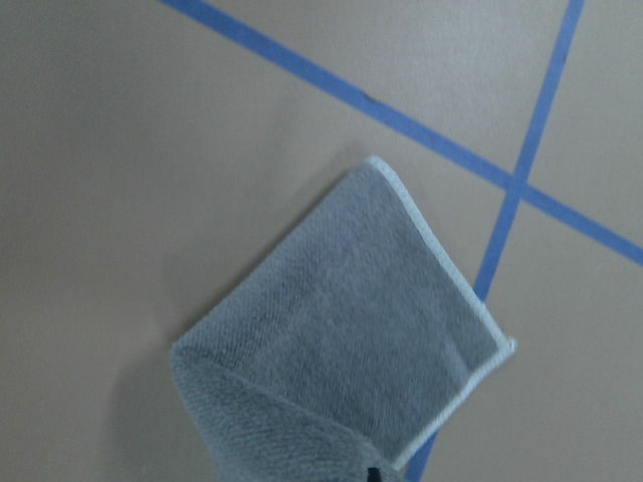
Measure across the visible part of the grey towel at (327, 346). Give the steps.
True span ≈ 12.4 cm
Edges: (253, 271), (422, 443)
Span in the image = sqrt((422 - 253)^2 + (443 - 271)^2) = 241 px
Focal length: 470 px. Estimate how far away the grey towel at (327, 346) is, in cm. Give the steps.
Distance from the camera = focal length * true span / span in the image = 470 * 12.4 / 241 = 24.2 cm
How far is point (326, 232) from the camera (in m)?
0.22
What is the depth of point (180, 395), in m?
0.21
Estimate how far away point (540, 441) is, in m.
0.26
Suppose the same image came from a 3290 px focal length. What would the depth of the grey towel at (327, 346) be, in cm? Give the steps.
Distance from the camera = focal length * true span / span in the image = 3290 * 12.4 / 241 = 169.3 cm
